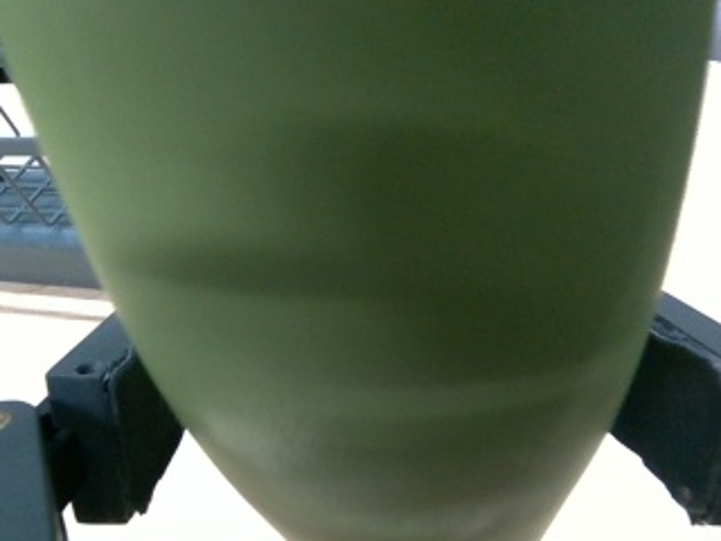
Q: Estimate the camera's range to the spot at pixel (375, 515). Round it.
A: 0.07 m
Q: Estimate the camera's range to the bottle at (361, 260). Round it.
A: 0.05 m
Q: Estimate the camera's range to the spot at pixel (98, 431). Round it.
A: 0.07 m
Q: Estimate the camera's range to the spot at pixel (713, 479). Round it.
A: 0.07 m
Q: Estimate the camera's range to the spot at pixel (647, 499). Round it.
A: 0.18 m
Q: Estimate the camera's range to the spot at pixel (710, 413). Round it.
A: 0.07 m
